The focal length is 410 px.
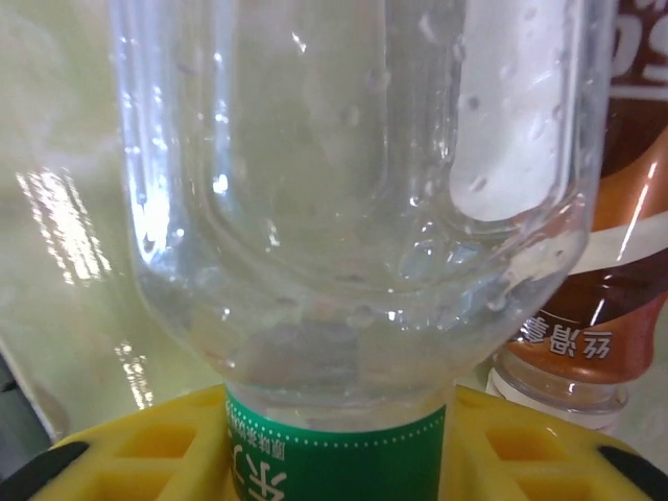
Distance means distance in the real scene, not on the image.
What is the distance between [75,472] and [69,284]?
2.04 inches

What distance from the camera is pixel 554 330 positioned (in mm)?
92

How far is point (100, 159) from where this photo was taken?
9.2 cm

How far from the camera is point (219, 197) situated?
97 mm

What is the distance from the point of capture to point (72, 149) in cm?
9.0

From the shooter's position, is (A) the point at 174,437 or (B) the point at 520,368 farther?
(B) the point at 520,368

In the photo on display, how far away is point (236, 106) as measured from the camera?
9.7 cm

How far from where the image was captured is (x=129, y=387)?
0.335 feet

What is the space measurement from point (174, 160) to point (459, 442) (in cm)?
8.2

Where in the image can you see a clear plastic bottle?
[354, 188]

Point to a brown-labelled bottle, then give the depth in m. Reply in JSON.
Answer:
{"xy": [616, 260], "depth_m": 0.080}

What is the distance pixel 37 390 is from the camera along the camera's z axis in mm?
97

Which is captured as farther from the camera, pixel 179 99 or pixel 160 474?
pixel 179 99

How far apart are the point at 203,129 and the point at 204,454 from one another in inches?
2.74

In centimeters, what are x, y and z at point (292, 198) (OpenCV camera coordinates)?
(-1.0, -1.3, 10.2)

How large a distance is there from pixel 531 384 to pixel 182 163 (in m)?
0.10

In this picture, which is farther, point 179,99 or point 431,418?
point 179,99

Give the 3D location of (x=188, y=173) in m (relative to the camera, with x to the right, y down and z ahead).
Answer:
(-0.034, -0.018, 0.094)

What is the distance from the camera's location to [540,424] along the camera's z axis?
2.75 inches
